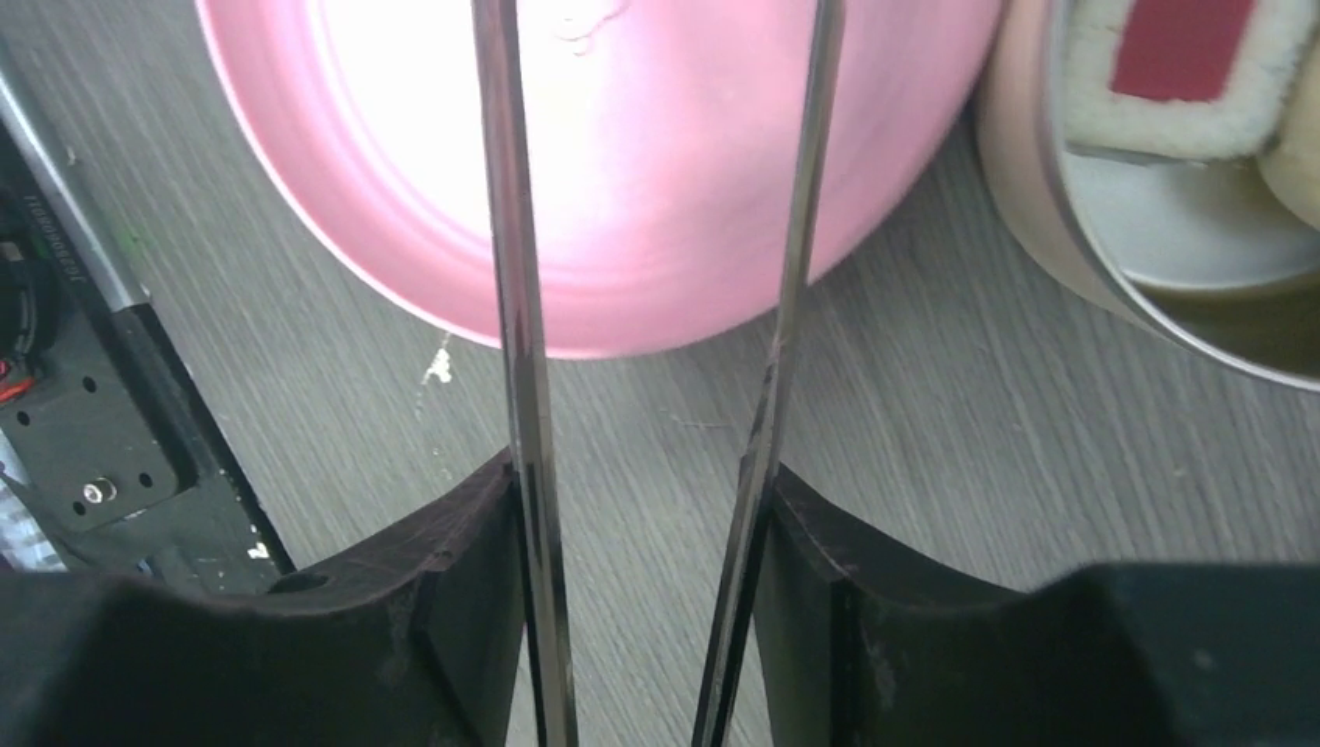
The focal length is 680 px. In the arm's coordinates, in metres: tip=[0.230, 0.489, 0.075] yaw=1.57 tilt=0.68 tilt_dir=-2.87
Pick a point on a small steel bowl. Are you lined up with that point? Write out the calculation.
Small steel bowl: pixel (1225, 299)
Where the gripper would land if it went straight down: (682, 399)
Offset right in the picture ≈ 0.131 m
Offset up in the picture ≈ 0.035 m
Picture right, in the arm's axes = (cos(yaw), sin(yaw)) = (cos(1.57), sin(1.57)) = (0.001, 1.000)
Picture up, in the arm's axes = (-sin(yaw), cos(yaw)) = (-1.000, 0.001)
Move = offset right × picture right + offset up × picture up = 0.131 × (0.001, 1.000) + 0.035 × (-1.000, 0.001) = (-0.035, 0.131) m
New position = tip + move = (0.230, 0.489) + (-0.035, 0.131) = (0.195, 0.620) m
Distance to move = √((-0.035)² + 0.131²) = 0.136 m
Lined up (within 0.02 m)? 0.136 ≥ 0.02, so no
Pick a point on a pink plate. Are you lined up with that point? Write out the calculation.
Pink plate: pixel (662, 78)
Where the gripper would land if it went straight down: (682, 399)
Offset right in the picture ≈ -0.005 m
Offset up in the picture ≈ 0.090 m
Picture right, in the arm's axes = (cos(yaw), sin(yaw)) = (cos(1.57), sin(1.57)) = (0.001, 1.000)
Picture up, in the arm's axes = (-sin(yaw), cos(yaw)) = (-1.000, 0.001)
Move = offset right × picture right + offset up × picture up = -0.005 × (0.001, 1.000) + 0.090 × (-1.000, 0.001) = (-0.090, -0.005) m
New position = tip + move = (0.230, 0.489) + (-0.090, -0.005) = (0.140, 0.484) m
Distance to move = √((-0.090)² + (-0.005)²) = 0.090 m
Lined up (within 0.02 m)? 0.090 ≥ 0.02, so no
